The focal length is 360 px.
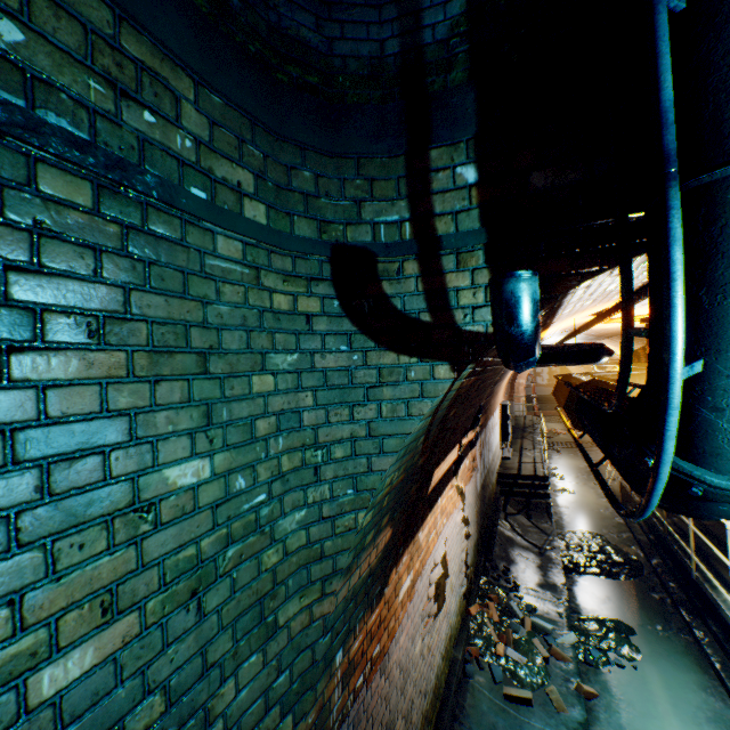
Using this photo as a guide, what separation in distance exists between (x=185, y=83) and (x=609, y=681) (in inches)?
293

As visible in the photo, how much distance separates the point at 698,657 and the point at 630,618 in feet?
3.00

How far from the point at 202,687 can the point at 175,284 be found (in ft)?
4.50

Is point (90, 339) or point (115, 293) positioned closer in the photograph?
point (90, 339)

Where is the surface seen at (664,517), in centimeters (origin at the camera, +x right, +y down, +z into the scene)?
(548, 279, 668)

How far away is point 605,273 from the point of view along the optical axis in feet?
5.71

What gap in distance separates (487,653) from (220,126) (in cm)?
635

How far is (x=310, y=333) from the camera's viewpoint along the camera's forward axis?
179 cm

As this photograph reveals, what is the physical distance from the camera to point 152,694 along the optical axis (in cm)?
108

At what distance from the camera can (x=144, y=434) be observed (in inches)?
43.5

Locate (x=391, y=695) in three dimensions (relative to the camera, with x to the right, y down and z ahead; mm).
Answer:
(199, 2449, 2707)

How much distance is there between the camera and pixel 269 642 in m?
1.52

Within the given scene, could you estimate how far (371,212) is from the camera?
193 cm

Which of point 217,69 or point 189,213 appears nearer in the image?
point 189,213

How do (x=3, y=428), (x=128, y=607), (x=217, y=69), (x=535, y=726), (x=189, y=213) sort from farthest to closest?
(x=535, y=726) → (x=217, y=69) → (x=189, y=213) → (x=128, y=607) → (x=3, y=428)

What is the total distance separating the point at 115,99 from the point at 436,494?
155 inches

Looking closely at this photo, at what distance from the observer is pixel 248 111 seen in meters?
1.56

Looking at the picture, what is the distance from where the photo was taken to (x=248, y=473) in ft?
4.86

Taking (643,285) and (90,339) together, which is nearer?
(90,339)

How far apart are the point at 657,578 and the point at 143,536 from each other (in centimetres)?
941

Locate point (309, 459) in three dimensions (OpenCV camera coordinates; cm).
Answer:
(-27, 45, 176)

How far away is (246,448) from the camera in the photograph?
1.48 m

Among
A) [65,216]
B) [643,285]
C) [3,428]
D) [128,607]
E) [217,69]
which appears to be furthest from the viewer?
[643,285]
